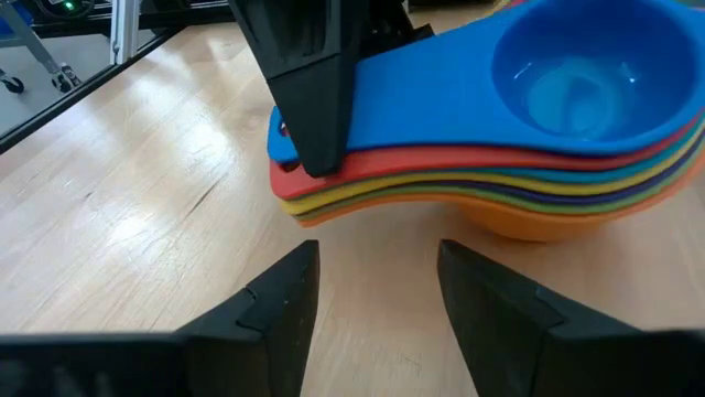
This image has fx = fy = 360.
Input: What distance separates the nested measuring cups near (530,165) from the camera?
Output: Approx. 0.090 meters.
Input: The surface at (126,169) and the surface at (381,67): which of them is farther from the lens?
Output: The surface at (126,169).
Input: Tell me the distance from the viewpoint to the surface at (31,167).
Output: Approx. 0.275 meters.
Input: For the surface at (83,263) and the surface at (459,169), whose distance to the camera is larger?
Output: The surface at (83,263).
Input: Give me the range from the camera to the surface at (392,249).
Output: Approx. 0.159 meters.
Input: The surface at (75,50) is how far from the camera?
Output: Approx. 2.562 meters.
